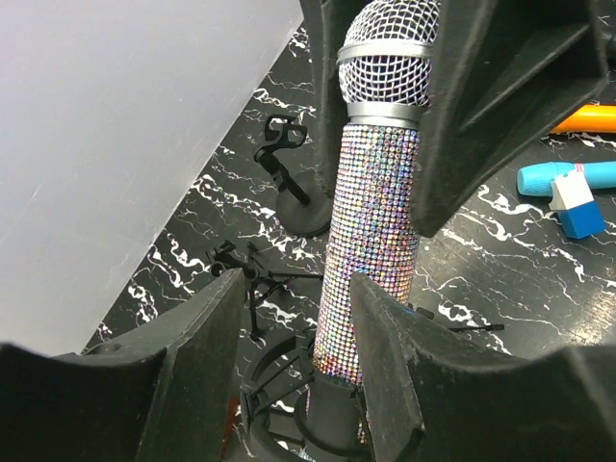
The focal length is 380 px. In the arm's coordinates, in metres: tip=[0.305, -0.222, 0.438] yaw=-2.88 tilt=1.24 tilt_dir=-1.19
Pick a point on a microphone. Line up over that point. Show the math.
Microphone: at (371, 269)
Where the gripper would land: (399, 344)
Gap right in the image: about 0.029 m (measured in the arm's xy plane; from this camera angle, the point appears left of the landing spot)
Gap up in the image: about 0.004 m
Image right, in the arm's axes = (cos(yaw), sin(yaw)) = (cos(-2.88), sin(-2.88)) = (-0.966, -0.259)
Image up, in the arm's axes = (-sin(yaw), cos(yaw)) = (0.259, -0.966)
Move = gap right * image right + gap up * image up = 0.029 * (-0.966, -0.259) + 0.004 * (0.259, -0.966) = (-0.027, -0.011) m
Target = tip + move = (0.305, -0.222) + (-0.027, -0.011) = (0.278, -0.233) m
Distance to move = sqrt((-0.027)^2 + (-0.011)^2) = 0.029 m
Lined up to begin with (within 0.02 m)? 0.029 >= 0.02, so no
